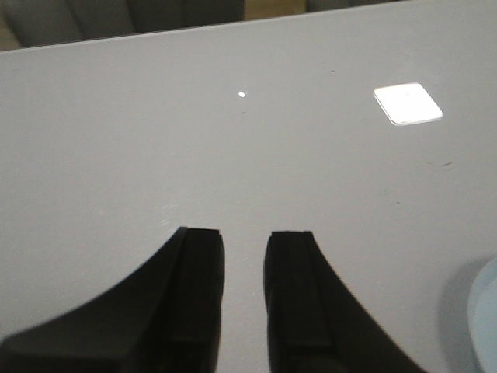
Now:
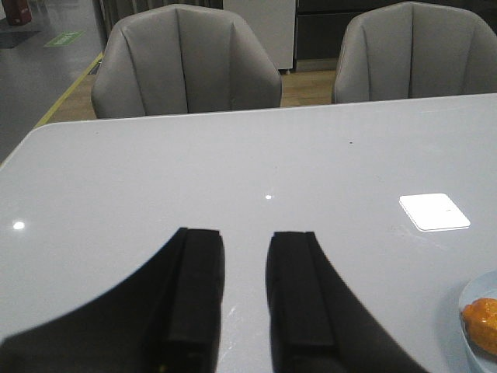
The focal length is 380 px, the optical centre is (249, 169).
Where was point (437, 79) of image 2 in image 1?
out of view
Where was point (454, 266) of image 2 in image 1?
[455, 236]
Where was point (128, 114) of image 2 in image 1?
[59, 35]
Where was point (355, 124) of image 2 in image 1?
[336, 42]
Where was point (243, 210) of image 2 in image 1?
[206, 175]
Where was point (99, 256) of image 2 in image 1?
[30, 254]
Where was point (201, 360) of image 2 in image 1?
on the gripper
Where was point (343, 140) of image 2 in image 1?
[323, 65]
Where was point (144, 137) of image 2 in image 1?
[76, 74]
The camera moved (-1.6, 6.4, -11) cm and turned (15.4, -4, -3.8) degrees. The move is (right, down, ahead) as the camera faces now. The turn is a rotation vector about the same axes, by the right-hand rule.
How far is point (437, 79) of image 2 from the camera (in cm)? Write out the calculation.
Match in image 1: out of view, so can't triangulate
Depth: about 102.4 cm
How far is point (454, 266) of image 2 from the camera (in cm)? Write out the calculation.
Match in image 1: (455, 236)
Lens distortion: small
With the camera's turn undone = (455, 236) rotated by (-15.4, 4, 3.8) degrees = (504, 372)
Disparity in y = 372 - 266 = 106 px
Pixels from centre = 372 - 169 = 203 px
Depth = (focal length * move down - pixels from centre * move ahead) / disparity = (380 * 6.4 - 203 * (-11)) / 106 = (2432 - (-2233)) / 106 = 4665 / 106 = 44.0 cm
